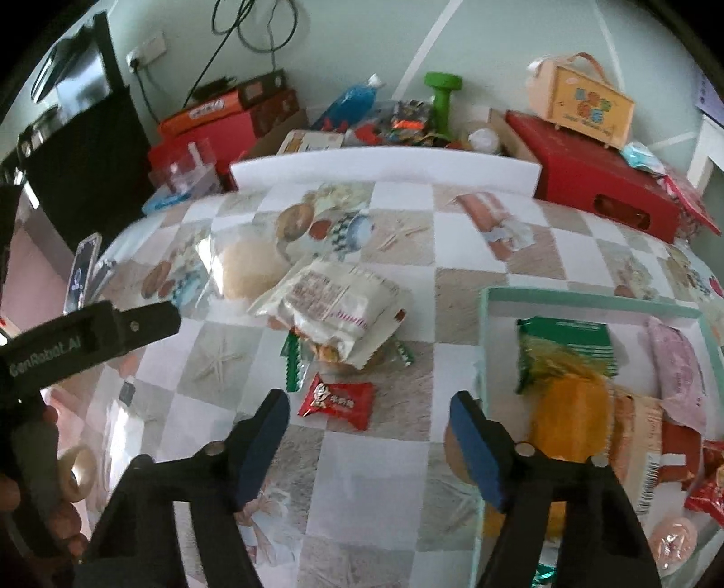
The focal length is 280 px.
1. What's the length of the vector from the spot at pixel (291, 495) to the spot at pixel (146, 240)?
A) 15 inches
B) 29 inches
A)
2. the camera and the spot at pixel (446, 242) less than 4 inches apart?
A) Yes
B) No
B)
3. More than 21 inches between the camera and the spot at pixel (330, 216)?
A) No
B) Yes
A)
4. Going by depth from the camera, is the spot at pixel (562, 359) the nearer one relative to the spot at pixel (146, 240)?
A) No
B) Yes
B)
